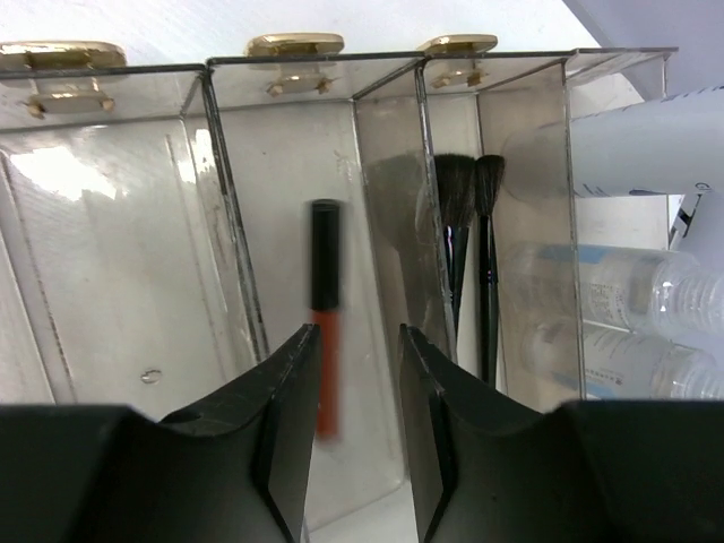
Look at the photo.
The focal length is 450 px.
(1) Who's farther from the camera here, the point at (x=214, y=178) or the point at (x=480, y=290)?
Options: the point at (x=214, y=178) | the point at (x=480, y=290)
Solution: the point at (x=480, y=290)
(2) What's the 3D distance the point at (x=480, y=290) to the point at (x=703, y=122)?
Options: 13.1 cm | 9.3 cm
Solution: 13.1 cm
(3) What is the Euclidean distance between the point at (x=293, y=510) and the point at (x=225, y=342)?
Options: 12.8 cm | 3.1 cm | 6.3 cm | 1.5 cm
Solution: 12.8 cm
(4) From where the camera sits, does the point at (x=293, y=510) lie nearer than the point at (x=235, y=321)?
Options: Yes | No
Solution: Yes
(5) Give the 3D distance separating the point at (x=214, y=178) and the point at (x=595, y=347).
Options: 45.7 cm | 31.7 cm | 15.3 cm | 22.0 cm
Solution: 22.0 cm
